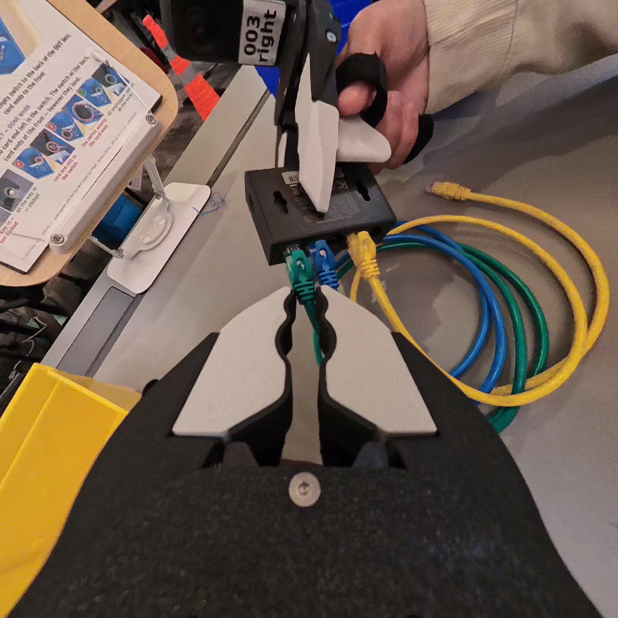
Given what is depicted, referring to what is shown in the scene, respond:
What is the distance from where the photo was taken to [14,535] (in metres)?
0.267

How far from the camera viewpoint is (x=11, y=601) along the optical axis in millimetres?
236

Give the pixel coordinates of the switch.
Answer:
[317,214]

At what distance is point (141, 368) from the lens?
35.6 centimetres

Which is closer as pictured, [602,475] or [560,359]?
[602,475]

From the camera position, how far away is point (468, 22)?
18.6 cm

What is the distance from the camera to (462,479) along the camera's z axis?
54mm

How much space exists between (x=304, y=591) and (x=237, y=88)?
0.798 m

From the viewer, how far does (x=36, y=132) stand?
0.971 feet

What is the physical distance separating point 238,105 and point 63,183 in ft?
1.327

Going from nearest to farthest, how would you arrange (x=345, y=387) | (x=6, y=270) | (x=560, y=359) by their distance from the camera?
(x=345, y=387) → (x=560, y=359) → (x=6, y=270)

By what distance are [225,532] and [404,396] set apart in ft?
0.167

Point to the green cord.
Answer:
(302,274)

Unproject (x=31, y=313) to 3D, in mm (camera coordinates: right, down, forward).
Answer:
(-2377, 43, 2217)

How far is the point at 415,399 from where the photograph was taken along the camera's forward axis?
0.070 metres

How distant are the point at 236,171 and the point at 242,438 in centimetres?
49.1

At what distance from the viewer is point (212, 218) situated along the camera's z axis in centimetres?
43.0

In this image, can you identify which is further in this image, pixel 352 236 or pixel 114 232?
pixel 114 232

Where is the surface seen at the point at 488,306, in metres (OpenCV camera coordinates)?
(0.138, -0.002, 0.199)
